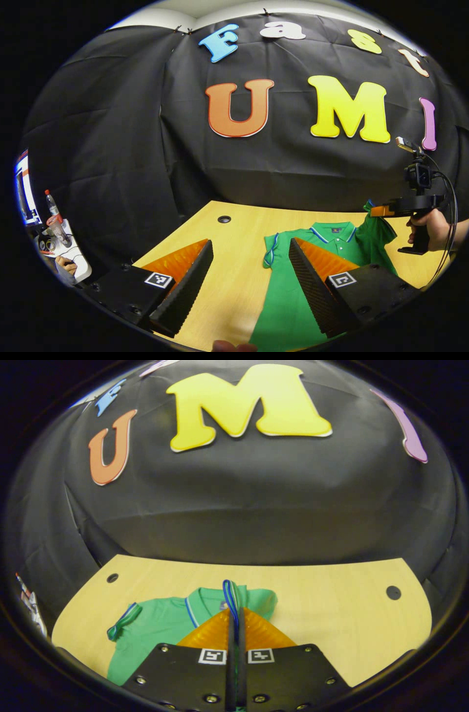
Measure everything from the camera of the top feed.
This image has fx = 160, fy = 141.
When point (128, 151) and the collar at (331, 228) are compared by camera distance, the farther is point (128, 151).
When point (220, 269) and point (240, 223) are compared by camera distance, the farther is point (240, 223).
When point (353, 256) and point (333, 246) are compared by camera distance, the farther is point (333, 246).
When point (336, 113) and point (179, 141) are compared by camera distance, the farther is point (179, 141).
